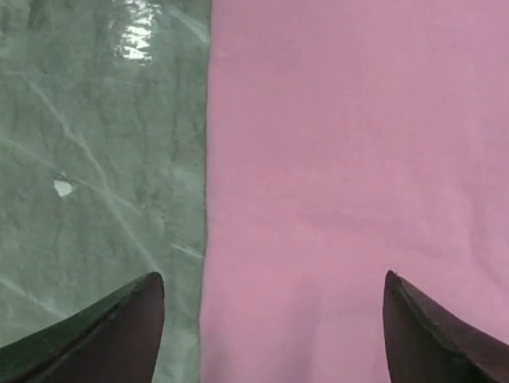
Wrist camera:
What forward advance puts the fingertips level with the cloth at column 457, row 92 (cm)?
Approx. 10.0 cm
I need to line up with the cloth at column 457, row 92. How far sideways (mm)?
74 mm right
